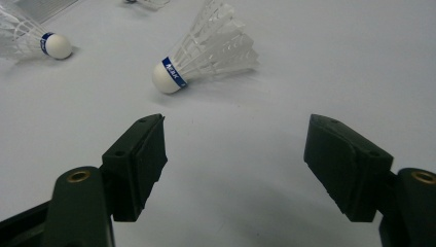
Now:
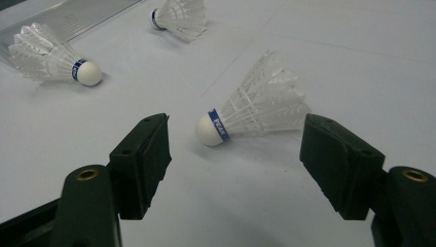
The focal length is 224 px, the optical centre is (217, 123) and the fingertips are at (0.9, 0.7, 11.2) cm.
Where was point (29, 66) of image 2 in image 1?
out of view
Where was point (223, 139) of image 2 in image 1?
[179, 85]
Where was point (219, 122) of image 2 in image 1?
[171, 67]
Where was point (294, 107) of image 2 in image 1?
[236, 40]
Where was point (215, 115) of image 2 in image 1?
[167, 61]
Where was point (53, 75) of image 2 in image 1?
[24, 51]
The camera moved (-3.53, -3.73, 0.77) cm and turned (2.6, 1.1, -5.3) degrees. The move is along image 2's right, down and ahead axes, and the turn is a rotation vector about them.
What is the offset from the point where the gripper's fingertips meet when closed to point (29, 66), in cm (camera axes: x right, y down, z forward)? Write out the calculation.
Match in image 1: out of view, so can't triangulate
Depth by eye ≈ 23.0 cm
Right of the camera ≈ -19.5 cm
Down from the camera ≈ -5.9 cm
Offset = (right, down, depth) - fingertips = (-19.5, -5.9, 23.0) - (0.9, 0.7, 11.2) = (-20.4, -6.6, 11.8) cm
Would the fingertips close on that exact spot? no
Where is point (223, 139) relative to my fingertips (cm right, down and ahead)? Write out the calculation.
Match in image 1: (179, 85)
Lens distortion: small
With the camera's turn undone = (179, 85) rotated by (-2.6, -1.1, 5.3) degrees = (178, 92)
Disparity in y = 92 - 139 = -47 px
Pixels from centre = 92 - 123 = -31 px
Depth = (focal length × move down - pixels from centre × move ahead) / disparity = (224 × (-3.73) - (-31) × 0.77) / (-47) = (-835.52 - (-23.87)) / (-47) = -811.65 / (-47) = 17.3 cm
Right of the camera = (x - centre x) × depth / focal length = (223 - 217) × 17.3 / 224 = 0.5 cm
Down from the camera = (y - centre y) × depth / focal length = (139 - 123) × 17.3 / 224 = 1.2 cm
Offset = (right, down, depth) - fingertips = (0.5, 1.2, 17.3) - (0.9, 0.7, 11.2) = (-0.4, 0.5, 6.1) cm
Would the fingertips close on that exact spot? no
